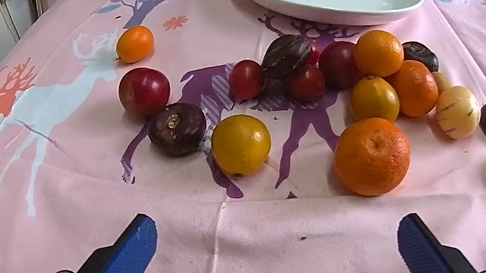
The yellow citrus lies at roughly 170 mm from the camera.
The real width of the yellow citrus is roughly 36 mm.
